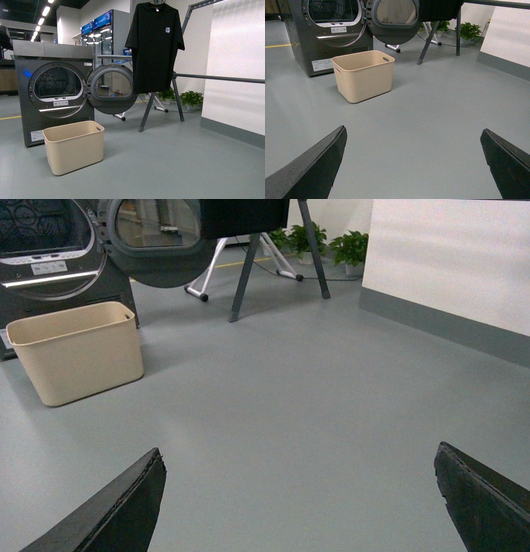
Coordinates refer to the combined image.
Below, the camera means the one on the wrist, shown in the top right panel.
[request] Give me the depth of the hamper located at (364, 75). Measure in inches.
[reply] 39.5 inches
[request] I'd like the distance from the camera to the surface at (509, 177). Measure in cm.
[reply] 7.7 centimetres
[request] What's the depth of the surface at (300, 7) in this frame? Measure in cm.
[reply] 105.8 centimetres
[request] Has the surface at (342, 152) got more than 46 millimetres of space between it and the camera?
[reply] Yes
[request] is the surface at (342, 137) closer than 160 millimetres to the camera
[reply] Yes
